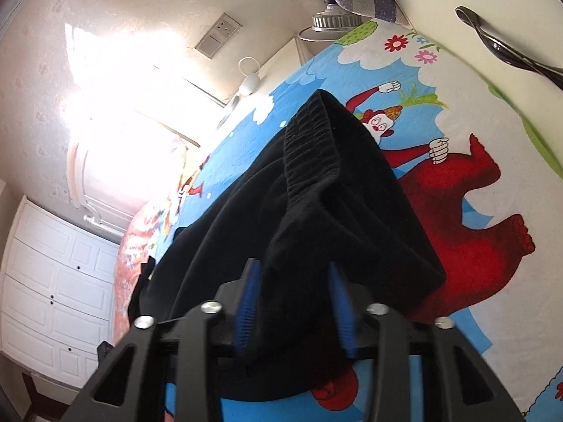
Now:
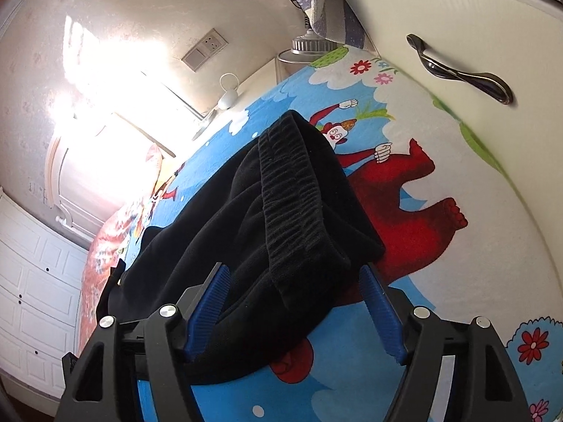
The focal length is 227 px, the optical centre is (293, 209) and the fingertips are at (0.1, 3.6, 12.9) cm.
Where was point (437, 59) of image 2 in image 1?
[502, 40]
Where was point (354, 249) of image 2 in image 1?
[402, 269]
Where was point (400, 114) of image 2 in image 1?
[453, 101]
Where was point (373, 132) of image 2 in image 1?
[425, 124]
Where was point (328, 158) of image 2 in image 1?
[370, 151]
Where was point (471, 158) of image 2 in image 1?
[540, 165]
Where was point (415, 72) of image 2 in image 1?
[463, 51]
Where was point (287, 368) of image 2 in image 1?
[329, 395]
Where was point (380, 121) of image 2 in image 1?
[430, 109]
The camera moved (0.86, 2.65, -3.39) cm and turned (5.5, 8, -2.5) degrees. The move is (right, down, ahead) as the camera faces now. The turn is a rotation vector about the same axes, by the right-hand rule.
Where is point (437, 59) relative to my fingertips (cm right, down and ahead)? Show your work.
In image 1: (502, 40)
Lens distortion: too large to triangulate
Depth ≈ 12.9 cm
Right of the camera ≈ 12.1 cm
Down from the camera ≈ -12.6 cm
Offset = (right, down, depth) − fingertips = (12.1, -12.6, 12.9) − (0.1, 3.6, 12.9) = (12.0, -16.2, 0.0) cm
Between the fingers? no
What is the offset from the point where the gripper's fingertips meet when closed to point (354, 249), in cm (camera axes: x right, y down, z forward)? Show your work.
In image 1: (402, 269)
Lens distortion: too large to triangulate
Depth ≈ 15.1 cm
Right of the camera ≈ 4.2 cm
Down from the camera ≈ 2.8 cm
Offset = (right, down, depth) − fingertips = (4.2, 2.8, 15.1) − (0.1, 3.6, 12.9) = (4.1, -0.8, 2.2) cm
Between the fingers? no
